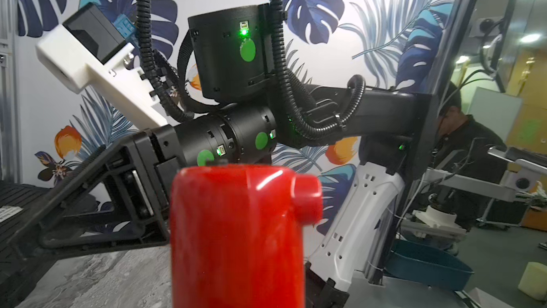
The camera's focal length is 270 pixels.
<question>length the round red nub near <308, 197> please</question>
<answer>13 millimeters.</answer>
